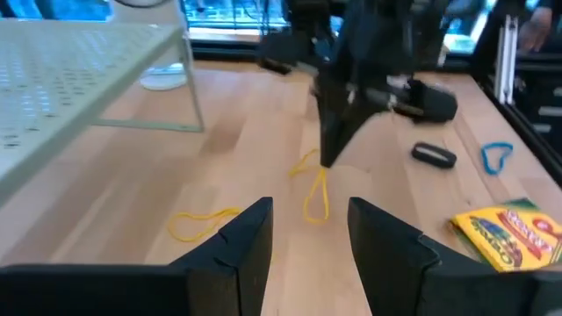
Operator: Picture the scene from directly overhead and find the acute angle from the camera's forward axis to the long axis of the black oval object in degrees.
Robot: 51°
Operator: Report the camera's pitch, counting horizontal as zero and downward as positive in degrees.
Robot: 42°
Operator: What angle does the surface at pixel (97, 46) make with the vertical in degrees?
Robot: 89°
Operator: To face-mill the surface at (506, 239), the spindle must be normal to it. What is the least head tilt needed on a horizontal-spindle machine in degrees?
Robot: 89°
